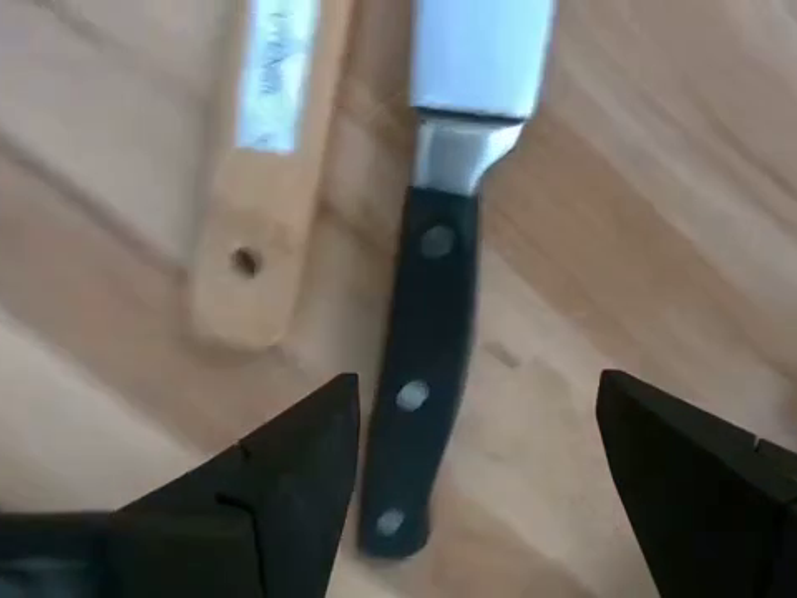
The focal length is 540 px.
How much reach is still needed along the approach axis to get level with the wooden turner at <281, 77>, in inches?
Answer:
1.1
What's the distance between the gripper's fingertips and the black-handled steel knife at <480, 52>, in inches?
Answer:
2.7
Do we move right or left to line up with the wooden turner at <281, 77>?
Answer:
left
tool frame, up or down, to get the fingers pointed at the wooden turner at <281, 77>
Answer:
up
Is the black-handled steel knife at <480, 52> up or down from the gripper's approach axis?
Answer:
up
